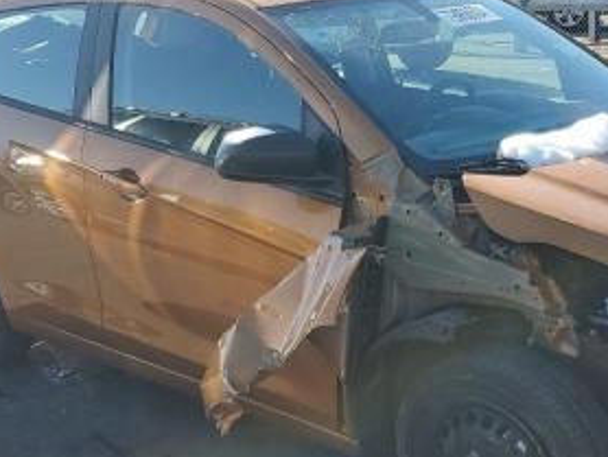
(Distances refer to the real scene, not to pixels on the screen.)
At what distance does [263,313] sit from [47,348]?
2043 mm

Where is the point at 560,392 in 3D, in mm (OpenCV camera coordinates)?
(715, 456, 3179)

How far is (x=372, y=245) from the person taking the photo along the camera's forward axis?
352cm

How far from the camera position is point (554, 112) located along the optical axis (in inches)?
161

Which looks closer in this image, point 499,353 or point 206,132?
point 499,353

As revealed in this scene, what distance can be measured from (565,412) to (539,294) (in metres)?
0.34

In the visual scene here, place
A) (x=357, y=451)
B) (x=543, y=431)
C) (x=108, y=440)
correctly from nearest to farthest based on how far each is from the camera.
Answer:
(x=543, y=431) < (x=357, y=451) < (x=108, y=440)

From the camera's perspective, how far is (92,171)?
174 inches

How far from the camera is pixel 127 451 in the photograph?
14.9 feet

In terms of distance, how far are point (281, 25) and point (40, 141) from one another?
1.24 metres

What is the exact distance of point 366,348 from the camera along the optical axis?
364 centimetres

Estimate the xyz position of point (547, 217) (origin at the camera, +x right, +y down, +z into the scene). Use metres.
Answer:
(0.68, -0.03, 3.22)

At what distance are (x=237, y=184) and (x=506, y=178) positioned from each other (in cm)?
94

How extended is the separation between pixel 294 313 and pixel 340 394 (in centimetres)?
34

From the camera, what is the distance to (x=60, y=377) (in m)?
5.34

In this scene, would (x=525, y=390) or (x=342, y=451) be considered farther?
(x=342, y=451)

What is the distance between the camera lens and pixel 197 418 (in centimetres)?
478

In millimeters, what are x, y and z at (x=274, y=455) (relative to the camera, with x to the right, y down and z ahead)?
(-111, 863, 4394)

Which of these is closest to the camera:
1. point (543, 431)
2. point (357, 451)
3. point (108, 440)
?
point (543, 431)

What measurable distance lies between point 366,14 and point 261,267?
1.07m

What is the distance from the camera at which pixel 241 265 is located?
389 centimetres

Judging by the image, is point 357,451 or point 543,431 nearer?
point 543,431

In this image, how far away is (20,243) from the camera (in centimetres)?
492
